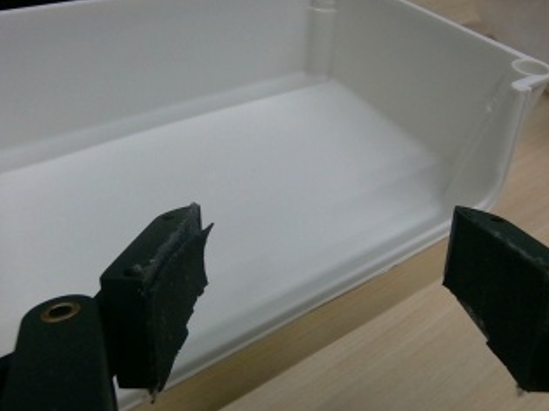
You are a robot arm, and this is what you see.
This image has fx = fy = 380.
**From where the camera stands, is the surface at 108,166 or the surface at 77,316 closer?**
the surface at 77,316

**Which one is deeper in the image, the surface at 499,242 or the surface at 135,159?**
the surface at 135,159

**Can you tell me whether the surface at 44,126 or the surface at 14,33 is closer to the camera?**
the surface at 14,33

